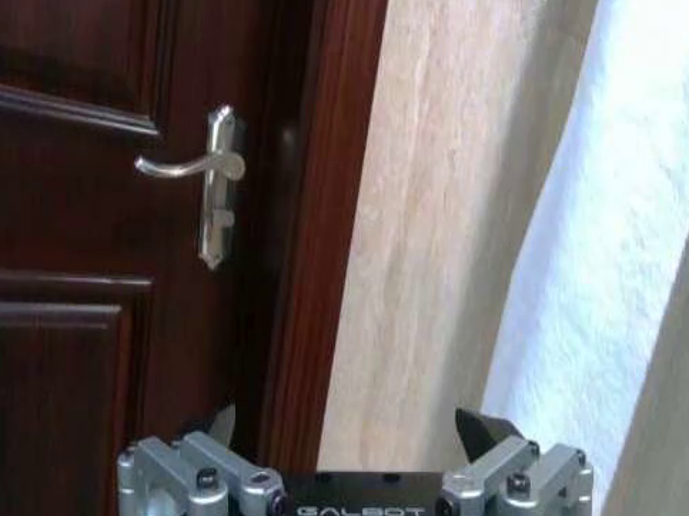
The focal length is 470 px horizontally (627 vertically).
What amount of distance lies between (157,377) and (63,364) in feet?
0.352

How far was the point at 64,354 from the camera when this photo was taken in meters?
0.517

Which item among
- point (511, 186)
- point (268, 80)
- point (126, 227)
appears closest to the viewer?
point (126, 227)

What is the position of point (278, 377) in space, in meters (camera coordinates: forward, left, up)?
(0.539, 0.077, -0.104)

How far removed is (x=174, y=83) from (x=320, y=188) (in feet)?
0.625

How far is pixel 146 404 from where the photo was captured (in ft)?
1.890

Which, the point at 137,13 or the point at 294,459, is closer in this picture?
the point at 137,13

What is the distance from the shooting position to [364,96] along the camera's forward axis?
50.9cm

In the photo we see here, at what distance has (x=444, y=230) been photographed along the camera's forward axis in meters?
0.629

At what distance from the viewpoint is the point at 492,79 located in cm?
62.4

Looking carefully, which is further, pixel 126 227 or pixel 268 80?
pixel 268 80

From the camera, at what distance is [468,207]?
0.644 meters

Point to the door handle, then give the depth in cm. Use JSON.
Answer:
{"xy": [207, 177], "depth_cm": 54.6}

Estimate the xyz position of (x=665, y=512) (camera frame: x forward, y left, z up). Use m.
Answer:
(1.190, -0.806, -0.481)

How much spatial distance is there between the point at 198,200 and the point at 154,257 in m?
0.073

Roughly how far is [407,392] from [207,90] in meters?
0.398

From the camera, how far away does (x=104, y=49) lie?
1.573ft

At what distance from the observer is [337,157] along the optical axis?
50.9 centimetres
